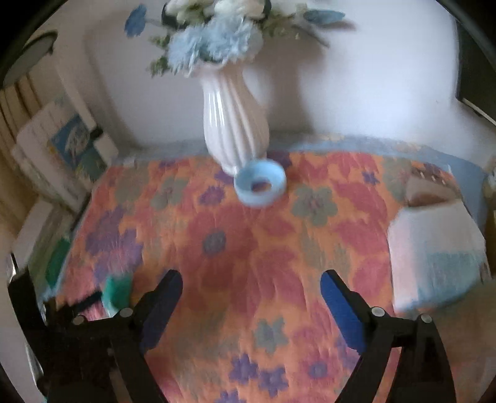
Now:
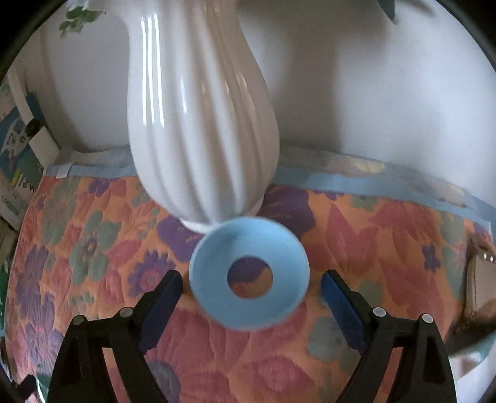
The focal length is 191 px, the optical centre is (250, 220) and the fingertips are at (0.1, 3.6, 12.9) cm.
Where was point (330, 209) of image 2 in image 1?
[300, 157]
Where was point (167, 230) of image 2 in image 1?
[218, 176]
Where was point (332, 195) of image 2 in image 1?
[302, 152]
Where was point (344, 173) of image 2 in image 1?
[311, 142]
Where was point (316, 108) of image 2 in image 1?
[292, 110]
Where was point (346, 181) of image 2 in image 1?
[312, 145]
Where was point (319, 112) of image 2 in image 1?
[295, 111]
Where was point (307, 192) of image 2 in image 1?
[289, 152]
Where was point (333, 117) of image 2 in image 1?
[303, 113]
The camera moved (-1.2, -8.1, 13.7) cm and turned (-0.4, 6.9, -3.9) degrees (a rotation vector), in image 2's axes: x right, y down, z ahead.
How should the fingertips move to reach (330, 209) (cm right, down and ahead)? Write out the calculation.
In image 1: (300, 157)
Lens distortion: small
Without the rotation = (300, 157) rotated by (0.4, -6.9, 3.9) degrees = (280, 160)
Parallax in x = 280 - 330 = -50 px
Pixels from centre = 280 - 250 = 30 px
Depth = (focal length * move right - pixels from centre * move ahead) / parallax = (191 * (-1.2) - 30 * 13.7) / (-50) = (-229.2 - 411) / (-50) = -640.2 / (-50) = 12.8 cm
Right of the camera ~ 5.7 cm
Down from the camera ~ -0.7 cm
From the fingertips = (right, down, depth) - fingertips = (5.7, -0.7, 12.8) - (0.1, 3.6, 12.9) = (5.6, -4.3, -0.1) cm
Would closing now pinch that exact spot? no
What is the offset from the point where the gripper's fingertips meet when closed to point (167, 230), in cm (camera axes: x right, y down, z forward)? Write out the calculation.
In image 1: (218, 176)
Lens distortion: small
Without the rotation = (218, 176) rotated by (0.4, -6.9, 3.9) degrees = (197, 170)
Parallax in y = 170 - 230 = -60 px
Pixels from centre = 170 - 220 = -50 px
Depth = (focal length * move down - pixels from centre * move ahead) / parallax = (191 * (-8.1) - (-50) * 13.7) / (-60) = (-1547.1 - (-685)) / (-60) = -862.1 / (-60) = 14.4 cm
Right of the camera ~ -6.7 cm
Down from the camera ~ 0.9 cm
From the fingertips = (right, down, depth) - fingertips = (-6.7, 0.9, 14.4) - (0.1, 3.6, 12.9) = (-6.8, -2.7, 1.5) cm
Would closing now pinch that exact spot? no
